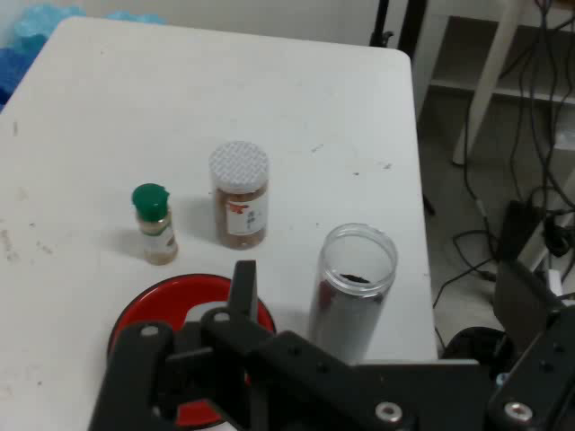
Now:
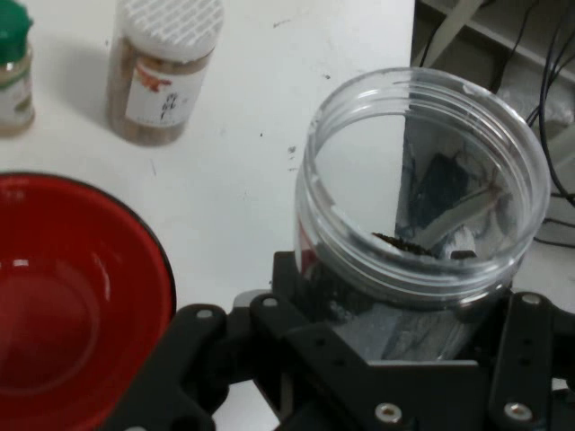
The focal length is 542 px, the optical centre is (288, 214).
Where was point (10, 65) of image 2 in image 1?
[161, 220]
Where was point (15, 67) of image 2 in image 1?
[163, 221]
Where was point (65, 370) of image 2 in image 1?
hidden
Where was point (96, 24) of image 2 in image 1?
[202, 184]
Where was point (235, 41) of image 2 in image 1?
[289, 169]
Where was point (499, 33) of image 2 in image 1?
[529, 92]
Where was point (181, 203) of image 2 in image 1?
[273, 278]
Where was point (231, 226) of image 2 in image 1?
[307, 286]
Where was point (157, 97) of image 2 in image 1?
[243, 216]
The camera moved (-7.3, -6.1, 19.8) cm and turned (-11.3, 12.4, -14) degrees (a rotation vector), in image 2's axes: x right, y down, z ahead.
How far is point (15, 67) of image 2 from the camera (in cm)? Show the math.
In image 1: (163, 221)
Lens distortion: small
With the camera's turn undone = (163, 221) rotated by (11.3, -12.4, 14) degrees = (43, 61)
Shift in x = 43 - 15 = 28 px
Pixels from centre = 43 - 288 = -245 px
Depth = (focal length × move right - pixels from centre × move ahead) / shift = (542 × (-7.3) - (-245) × 19.8) / 28 = (-3956.6 - (-4851)) / 28 = 894.4 / 28 = 31.9 cm
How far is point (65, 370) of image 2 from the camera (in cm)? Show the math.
In image 1: hidden, so can't triangulate
Estimated depth ≈ 32.7 cm
